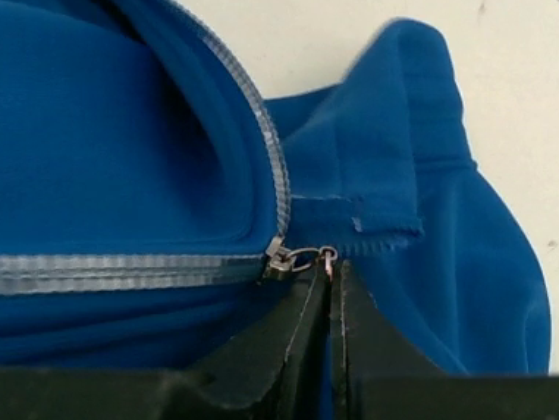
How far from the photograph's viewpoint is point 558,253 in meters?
0.32

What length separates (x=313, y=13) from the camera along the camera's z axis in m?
0.33

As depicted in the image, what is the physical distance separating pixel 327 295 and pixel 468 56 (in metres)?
0.28

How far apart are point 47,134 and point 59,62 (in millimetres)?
21

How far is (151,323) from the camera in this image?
0.459 feet

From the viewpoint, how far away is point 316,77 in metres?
0.32

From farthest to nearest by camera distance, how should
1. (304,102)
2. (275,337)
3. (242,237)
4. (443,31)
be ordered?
(443,31)
(304,102)
(242,237)
(275,337)

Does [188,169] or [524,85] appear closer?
[188,169]

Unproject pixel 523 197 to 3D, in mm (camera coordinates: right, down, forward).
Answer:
(145, -7, 326)

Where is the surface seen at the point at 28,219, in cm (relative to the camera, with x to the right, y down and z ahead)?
(-5.4, 0.2, 13.3)

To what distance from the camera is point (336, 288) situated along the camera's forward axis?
121 millimetres

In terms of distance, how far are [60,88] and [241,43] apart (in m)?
0.17

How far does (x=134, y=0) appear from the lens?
177 millimetres

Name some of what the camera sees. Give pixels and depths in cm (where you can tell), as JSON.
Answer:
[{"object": "collar", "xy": [392, 151]}, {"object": "zipper teeth", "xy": [62, 275], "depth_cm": 12.5}, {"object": "slider", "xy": [276, 260], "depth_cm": 14.8}]

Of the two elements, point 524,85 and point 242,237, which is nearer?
point 242,237

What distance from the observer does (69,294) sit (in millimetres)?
128

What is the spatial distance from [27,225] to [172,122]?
5.4cm

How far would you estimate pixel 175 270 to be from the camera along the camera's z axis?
0.14m
